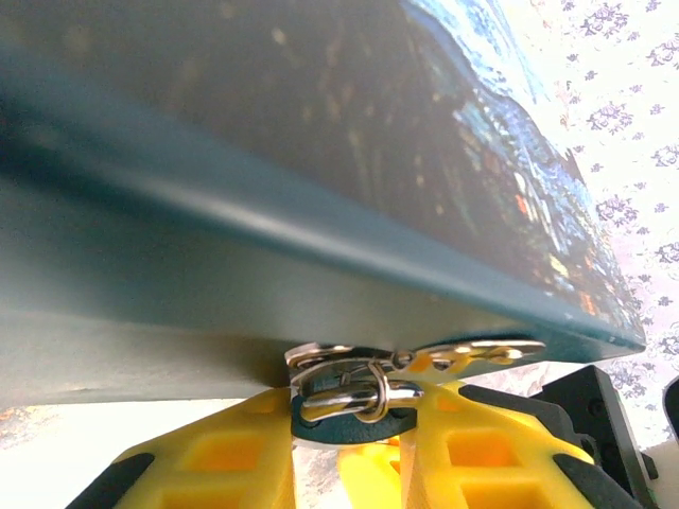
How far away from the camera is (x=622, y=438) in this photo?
13.4 cm

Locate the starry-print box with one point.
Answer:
(317, 159)

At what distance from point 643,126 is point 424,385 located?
0.529 metres

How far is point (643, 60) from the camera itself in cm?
46.0

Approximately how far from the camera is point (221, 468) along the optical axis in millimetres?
70

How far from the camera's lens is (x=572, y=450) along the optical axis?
0.064m

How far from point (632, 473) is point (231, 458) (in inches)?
4.93

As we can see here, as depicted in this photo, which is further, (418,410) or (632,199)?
(632,199)

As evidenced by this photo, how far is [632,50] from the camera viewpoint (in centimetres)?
46.4

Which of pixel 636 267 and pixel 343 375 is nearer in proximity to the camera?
pixel 343 375

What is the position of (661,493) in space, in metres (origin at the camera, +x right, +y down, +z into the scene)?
(0.100, 0.073, 0.127)

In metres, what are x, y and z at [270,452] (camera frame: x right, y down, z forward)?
(-0.010, 0.031, 0.064)

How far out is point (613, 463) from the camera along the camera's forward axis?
0.426ft

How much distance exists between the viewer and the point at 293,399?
3.02 inches

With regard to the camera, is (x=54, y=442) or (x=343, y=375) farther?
(x=54, y=442)

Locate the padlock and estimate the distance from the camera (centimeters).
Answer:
(342, 425), 8.0 centimeters

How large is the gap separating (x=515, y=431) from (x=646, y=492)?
0.307 feet

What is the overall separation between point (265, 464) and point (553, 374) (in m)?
0.441

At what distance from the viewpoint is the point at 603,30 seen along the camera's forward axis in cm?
47.8
